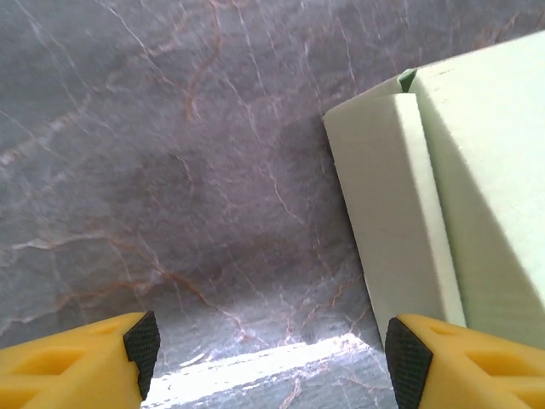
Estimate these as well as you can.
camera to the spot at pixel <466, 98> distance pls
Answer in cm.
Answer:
8.4
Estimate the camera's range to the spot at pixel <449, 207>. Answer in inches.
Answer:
3.4
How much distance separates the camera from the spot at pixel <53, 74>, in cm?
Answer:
9.5
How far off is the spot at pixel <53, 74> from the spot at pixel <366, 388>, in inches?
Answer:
6.2
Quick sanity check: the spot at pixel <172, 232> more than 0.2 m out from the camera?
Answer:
no
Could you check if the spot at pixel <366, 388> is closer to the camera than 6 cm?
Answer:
no
